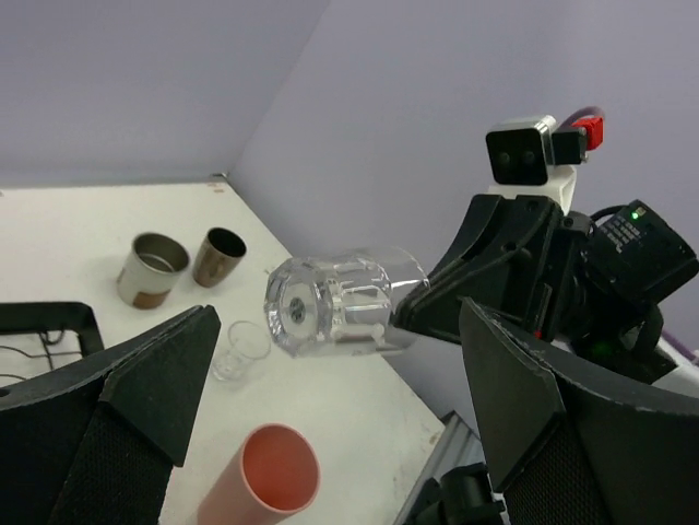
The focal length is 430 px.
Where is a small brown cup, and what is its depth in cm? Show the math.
Location: (222, 251)
Endpoints: (202, 286), (232, 232)
Size in the image = sqrt((232 - 202)^2 + (286 - 232)^2) = 62 px
Physical size ≈ 9.8 cm
Distance from the camera = focal length * physical size / size in the image = 430 * 9.8 / 62 = 68.0 cm
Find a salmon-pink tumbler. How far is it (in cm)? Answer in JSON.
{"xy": [268, 483], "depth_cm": 45.8}
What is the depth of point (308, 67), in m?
0.88
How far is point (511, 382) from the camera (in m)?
0.10
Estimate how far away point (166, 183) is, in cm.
85.4
